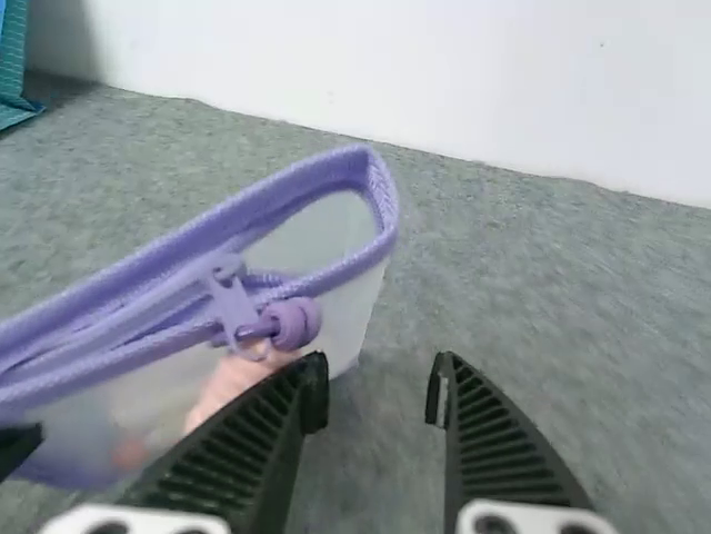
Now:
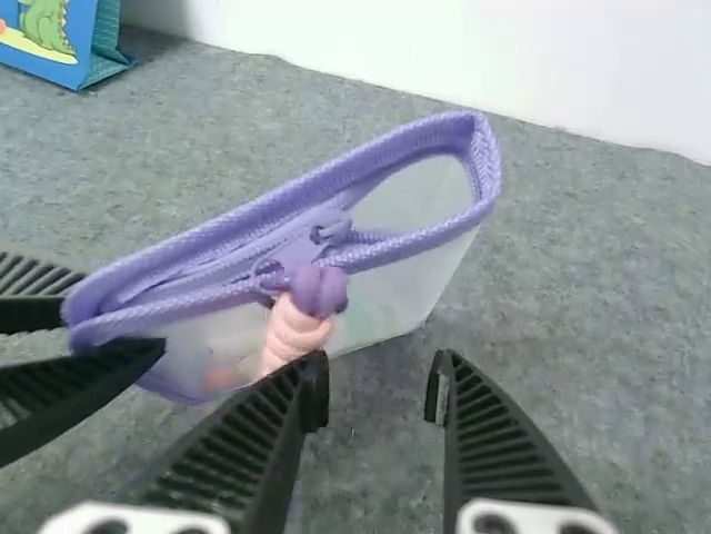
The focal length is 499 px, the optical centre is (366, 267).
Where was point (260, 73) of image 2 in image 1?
[180, 117]
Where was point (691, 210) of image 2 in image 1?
[604, 234]
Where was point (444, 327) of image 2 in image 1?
[380, 367]
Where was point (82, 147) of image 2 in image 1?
out of view
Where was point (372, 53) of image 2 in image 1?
[293, 95]
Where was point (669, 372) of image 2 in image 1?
[598, 392]
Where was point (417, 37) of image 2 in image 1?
[336, 78]
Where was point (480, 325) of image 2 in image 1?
[415, 362]
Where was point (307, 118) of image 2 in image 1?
[229, 160]
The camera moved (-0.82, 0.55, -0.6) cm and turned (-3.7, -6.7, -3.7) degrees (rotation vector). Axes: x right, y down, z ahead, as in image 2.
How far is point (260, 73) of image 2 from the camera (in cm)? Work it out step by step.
In image 1: (180, 117)
Lens distortion: small
Corrected for the turn = (180, 117) rotated by (3.7, 6.7, 3.7) degrees = (251, 77)
Shift in x = 251 - 260 = -9 px, too small to triangulate
Estimated depth: about 55.8 cm
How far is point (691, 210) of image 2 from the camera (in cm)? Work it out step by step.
In image 1: (604, 234)
Lens distortion: small
Corrected for the turn = (604, 234) rotated by (3.7, 6.7, 3.7) degrees = (685, 217)
Shift in y = 217 - 210 = 7 px, too small to triangulate
Estimated depth: about 43.0 cm
